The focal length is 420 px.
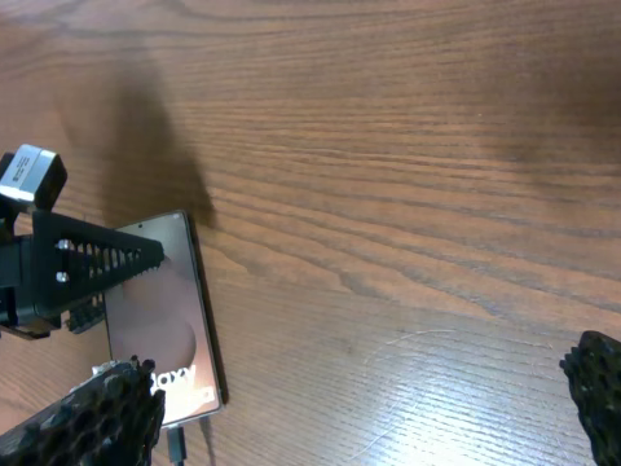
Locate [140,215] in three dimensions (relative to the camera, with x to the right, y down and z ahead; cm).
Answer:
(-15.6, -1.6, 40.1)

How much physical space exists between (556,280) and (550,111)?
0.301 ft

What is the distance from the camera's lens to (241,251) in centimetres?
32.9

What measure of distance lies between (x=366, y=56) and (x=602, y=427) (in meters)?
0.263

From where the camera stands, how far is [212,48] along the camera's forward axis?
371 millimetres

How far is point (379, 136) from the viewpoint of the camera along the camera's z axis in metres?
0.274

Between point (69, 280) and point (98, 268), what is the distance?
0.070ft

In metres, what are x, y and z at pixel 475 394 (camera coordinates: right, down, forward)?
(0.092, 0.089, 0.225)

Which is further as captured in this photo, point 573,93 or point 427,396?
point 427,396

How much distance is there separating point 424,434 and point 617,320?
0.396ft

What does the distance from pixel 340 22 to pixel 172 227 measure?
20.7 cm

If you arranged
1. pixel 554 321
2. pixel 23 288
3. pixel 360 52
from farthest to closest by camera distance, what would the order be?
pixel 360 52, pixel 23 288, pixel 554 321

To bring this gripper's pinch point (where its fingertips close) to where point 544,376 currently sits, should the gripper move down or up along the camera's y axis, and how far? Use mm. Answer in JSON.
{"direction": "down", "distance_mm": 40}

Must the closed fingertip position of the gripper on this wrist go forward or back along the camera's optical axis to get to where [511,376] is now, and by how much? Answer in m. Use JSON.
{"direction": "forward", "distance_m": 0.121}

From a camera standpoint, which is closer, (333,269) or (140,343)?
(333,269)

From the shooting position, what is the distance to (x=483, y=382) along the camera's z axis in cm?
22.3

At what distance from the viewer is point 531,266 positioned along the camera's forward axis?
0.216 meters

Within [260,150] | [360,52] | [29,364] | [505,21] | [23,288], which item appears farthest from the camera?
[29,364]

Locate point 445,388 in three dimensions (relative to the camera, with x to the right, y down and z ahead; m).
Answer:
(0.078, 0.089, 0.234)

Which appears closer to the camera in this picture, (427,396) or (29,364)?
(427,396)

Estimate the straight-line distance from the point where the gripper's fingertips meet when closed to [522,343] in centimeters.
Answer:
16.1

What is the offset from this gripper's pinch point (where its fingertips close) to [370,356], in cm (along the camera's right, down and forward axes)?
(3.0, 4.3, 16.7)

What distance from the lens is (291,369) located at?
293 millimetres

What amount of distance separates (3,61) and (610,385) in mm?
747

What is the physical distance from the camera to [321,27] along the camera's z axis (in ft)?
1.014

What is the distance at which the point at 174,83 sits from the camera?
39.5 centimetres

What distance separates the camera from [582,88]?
0.210m
